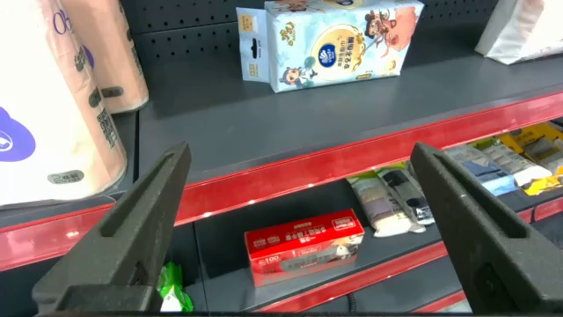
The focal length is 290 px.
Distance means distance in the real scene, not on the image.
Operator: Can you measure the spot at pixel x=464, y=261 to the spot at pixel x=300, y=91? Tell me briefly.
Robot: I get 0.358 meters.
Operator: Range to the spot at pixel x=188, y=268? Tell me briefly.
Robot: About 0.684 meters from the camera.
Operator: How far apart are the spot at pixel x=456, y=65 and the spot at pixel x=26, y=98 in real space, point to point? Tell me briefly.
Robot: About 0.565 meters.
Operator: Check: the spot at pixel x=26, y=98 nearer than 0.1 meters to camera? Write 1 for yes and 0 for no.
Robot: 0
